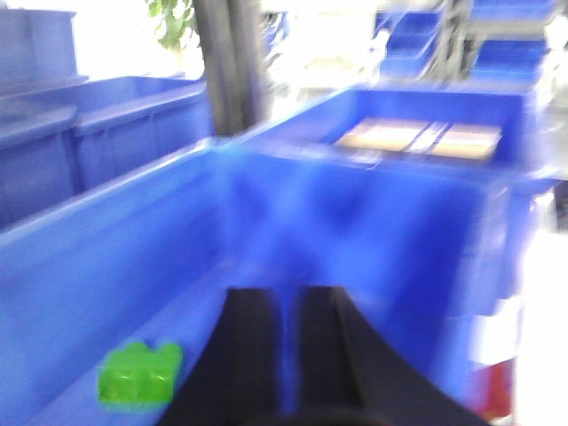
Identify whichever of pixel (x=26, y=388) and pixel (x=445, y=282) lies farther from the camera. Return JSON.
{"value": "pixel (x=445, y=282)"}

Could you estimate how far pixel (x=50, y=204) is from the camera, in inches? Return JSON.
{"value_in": 25.0}

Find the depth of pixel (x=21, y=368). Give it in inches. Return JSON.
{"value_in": 13.5}

